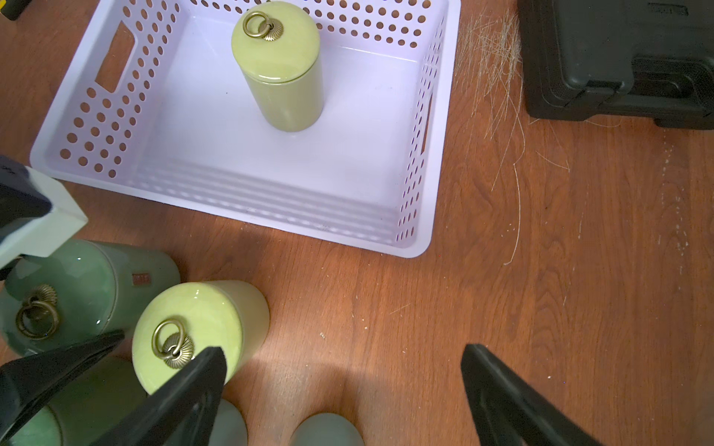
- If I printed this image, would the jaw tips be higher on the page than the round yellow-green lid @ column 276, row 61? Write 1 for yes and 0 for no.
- 0
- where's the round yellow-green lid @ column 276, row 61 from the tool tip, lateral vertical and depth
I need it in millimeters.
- left 63 mm, up 106 mm, forward 190 mm
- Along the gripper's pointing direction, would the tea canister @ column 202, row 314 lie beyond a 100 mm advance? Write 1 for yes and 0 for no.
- 0
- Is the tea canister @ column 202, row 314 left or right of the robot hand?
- left
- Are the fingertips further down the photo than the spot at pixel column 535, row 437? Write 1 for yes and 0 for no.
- 0
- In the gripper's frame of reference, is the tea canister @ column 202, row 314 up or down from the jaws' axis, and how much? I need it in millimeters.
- down 48 mm
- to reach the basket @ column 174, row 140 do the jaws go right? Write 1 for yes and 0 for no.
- 0
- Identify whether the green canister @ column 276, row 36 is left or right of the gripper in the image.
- left
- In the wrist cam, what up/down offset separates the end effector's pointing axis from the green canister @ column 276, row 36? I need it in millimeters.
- up 124 mm
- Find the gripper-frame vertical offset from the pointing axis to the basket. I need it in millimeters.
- up 35 mm
